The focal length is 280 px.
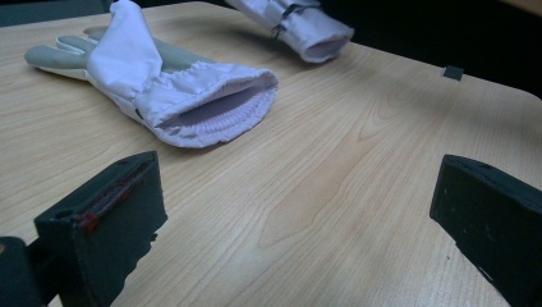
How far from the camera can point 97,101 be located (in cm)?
24.1

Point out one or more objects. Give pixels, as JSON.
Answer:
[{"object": "grey-palmed glove", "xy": [192, 96]}]

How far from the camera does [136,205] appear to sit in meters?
0.072

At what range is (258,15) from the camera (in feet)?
1.116

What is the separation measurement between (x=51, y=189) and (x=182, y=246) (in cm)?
9.0

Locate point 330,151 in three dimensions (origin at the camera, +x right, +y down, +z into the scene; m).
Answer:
(0.045, -0.002, 0.213)

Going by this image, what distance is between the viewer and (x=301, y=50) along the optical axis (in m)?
0.320

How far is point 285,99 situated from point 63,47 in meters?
0.232

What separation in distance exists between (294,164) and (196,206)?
74 mm

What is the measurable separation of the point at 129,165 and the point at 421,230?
0.157 metres

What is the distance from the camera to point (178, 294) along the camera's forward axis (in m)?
0.121

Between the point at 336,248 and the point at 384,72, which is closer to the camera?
the point at 336,248

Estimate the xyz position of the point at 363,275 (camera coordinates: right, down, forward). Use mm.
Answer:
(45, 60, 136)

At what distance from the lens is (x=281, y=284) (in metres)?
0.129

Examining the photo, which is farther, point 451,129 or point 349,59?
point 349,59

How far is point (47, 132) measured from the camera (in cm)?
20.3

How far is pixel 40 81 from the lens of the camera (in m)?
0.262

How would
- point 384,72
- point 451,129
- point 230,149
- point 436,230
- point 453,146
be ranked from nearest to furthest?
1. point 436,230
2. point 230,149
3. point 453,146
4. point 451,129
5. point 384,72
